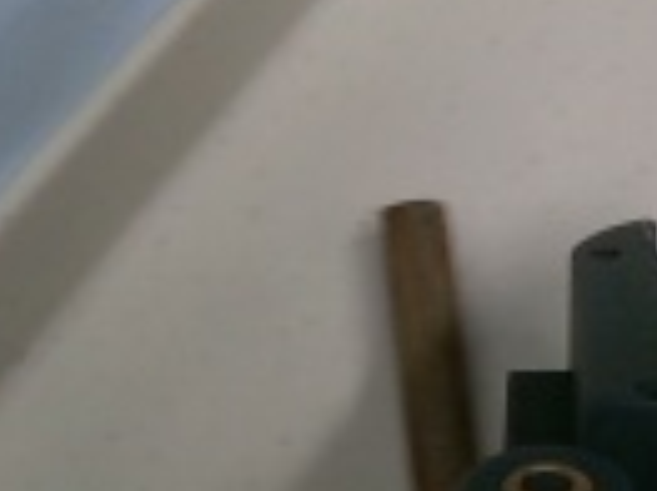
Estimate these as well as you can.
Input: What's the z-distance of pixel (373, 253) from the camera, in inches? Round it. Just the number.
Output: 5
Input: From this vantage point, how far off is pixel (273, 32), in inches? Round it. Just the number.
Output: 5
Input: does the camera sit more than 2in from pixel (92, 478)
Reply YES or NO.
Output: YES
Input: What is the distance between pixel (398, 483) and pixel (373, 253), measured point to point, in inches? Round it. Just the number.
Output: 1
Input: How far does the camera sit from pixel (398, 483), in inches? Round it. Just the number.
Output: 4
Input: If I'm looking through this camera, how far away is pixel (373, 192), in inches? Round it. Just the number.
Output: 5
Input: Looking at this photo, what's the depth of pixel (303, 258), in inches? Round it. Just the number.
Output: 5
